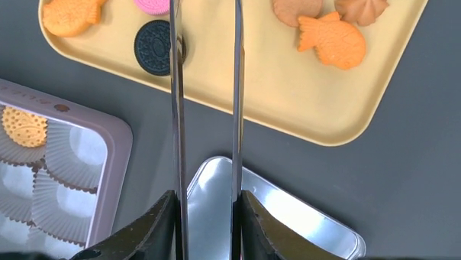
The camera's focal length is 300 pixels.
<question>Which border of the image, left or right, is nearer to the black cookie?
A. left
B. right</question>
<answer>A.</answer>
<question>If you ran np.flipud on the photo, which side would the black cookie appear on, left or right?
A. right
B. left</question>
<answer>B.</answer>
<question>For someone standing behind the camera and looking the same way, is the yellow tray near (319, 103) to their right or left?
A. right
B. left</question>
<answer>A.</answer>
